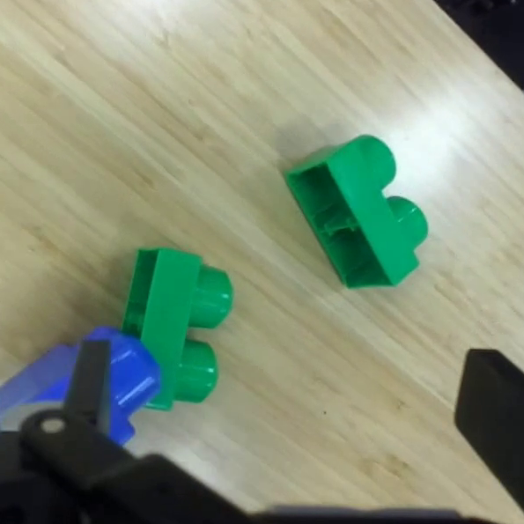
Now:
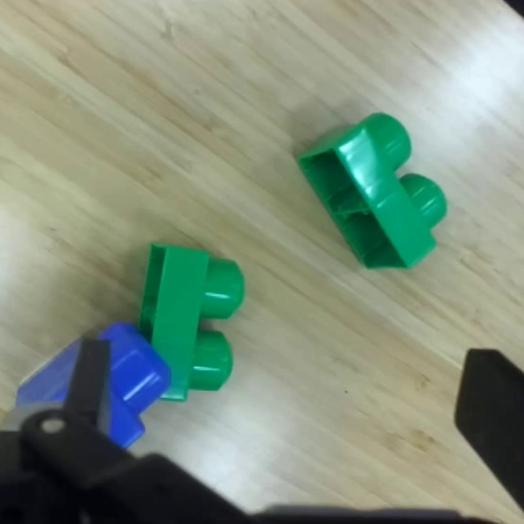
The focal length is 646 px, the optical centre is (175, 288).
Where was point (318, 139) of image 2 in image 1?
[305, 157]
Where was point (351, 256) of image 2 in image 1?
[333, 275]
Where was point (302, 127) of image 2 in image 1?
[290, 144]
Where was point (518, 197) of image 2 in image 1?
[488, 229]
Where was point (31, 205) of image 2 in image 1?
[17, 201]
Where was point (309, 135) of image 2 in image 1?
[296, 152]
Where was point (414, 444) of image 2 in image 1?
[388, 469]
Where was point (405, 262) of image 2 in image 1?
[390, 280]
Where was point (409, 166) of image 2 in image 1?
[393, 188]
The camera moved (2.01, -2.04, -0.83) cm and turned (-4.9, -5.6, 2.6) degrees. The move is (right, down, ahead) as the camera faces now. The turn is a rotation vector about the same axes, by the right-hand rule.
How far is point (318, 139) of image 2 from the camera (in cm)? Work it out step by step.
Same point in image 1: (305, 157)
Lens distortion: small
Without the rotation = (305, 157) rotated by (4.9, 5.6, -2.6) degrees = (368, 87)
Parallax in y = 87 - 139 = -52 px
Pixels from centre = 87 - 288 = -201 px
Depth = (focal length * move down - pixels from centre * move ahead) / parallax = (646 * (-2.04) - (-201) * (-0.83)) / (-52) = (-1317.84 - 166.83) / (-52) = -1484.67 / (-52) = 28.6 cm
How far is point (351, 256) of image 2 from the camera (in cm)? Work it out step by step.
Same point in image 1: (333, 275)
Lens distortion: small
Without the rotation = (333, 275) rotated by (4.9, 5.6, -2.6) degrees = (401, 209)
Parallax in x = 401 - 351 = 50 px
Pixels from centre = 401 - 175 = 226 px
Depth = (focal length * move right - pixels from centre * move ahead) / parallax = (646 * 2.01 - 226 * (-0.83)) / 50 = (1298.46 - (-187.58)) / 50 = 1486.04 / 50 = 29.7 cm
